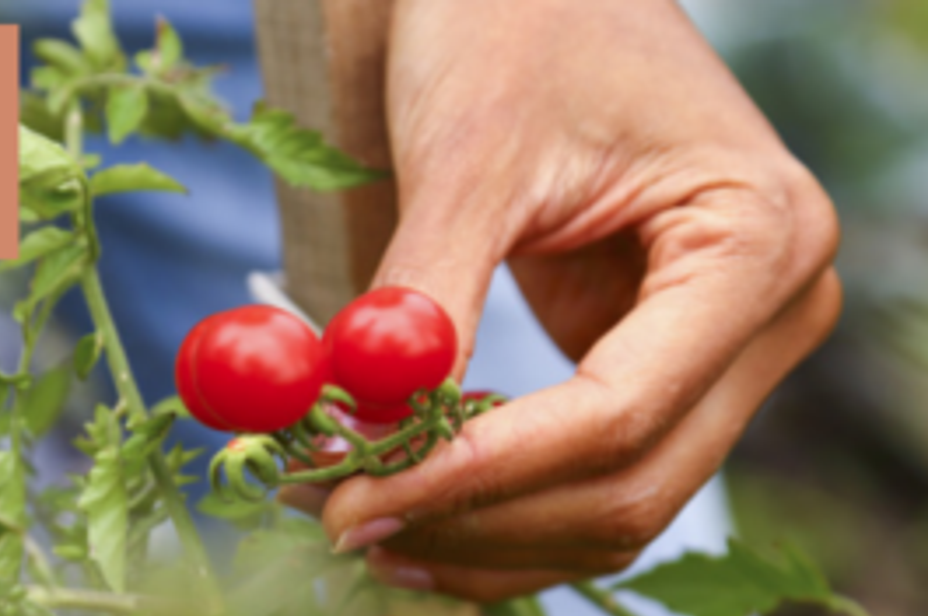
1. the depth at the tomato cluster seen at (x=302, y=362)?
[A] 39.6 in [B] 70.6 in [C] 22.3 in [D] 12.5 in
[D]
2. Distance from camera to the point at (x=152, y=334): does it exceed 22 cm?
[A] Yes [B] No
[A]
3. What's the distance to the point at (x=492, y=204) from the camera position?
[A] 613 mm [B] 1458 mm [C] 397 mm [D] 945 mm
[C]
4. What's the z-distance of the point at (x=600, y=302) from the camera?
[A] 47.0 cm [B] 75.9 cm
[A]
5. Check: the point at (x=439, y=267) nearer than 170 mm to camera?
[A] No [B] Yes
[A]
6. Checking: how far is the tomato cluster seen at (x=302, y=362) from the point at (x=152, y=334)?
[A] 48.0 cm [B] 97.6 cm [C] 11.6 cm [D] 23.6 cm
[D]
